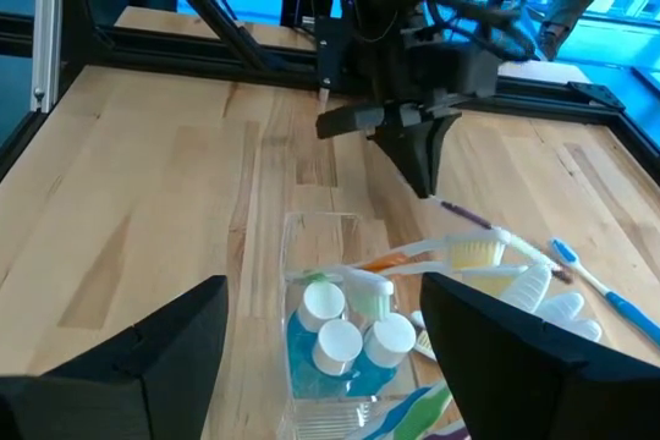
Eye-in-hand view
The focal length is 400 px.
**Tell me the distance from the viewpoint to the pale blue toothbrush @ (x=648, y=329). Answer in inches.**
13.1 in

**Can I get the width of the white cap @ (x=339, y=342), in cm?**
2.1 cm

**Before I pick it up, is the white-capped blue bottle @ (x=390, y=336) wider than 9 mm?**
yes

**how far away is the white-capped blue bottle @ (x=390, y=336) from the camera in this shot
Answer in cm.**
20.1 cm

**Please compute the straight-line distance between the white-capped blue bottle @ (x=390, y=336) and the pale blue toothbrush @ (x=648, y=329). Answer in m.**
0.288 m

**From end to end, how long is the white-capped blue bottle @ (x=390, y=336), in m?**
0.050 m

